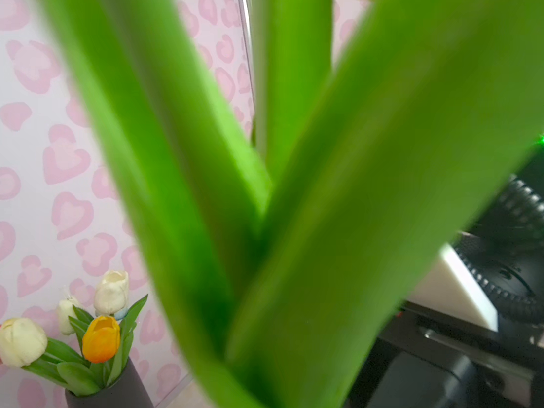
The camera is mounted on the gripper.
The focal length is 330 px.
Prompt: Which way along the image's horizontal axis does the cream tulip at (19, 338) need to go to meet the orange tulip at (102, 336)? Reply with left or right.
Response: right

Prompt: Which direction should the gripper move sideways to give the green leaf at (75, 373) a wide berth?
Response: right

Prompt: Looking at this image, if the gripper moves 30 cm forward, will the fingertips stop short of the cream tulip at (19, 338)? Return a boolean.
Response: false

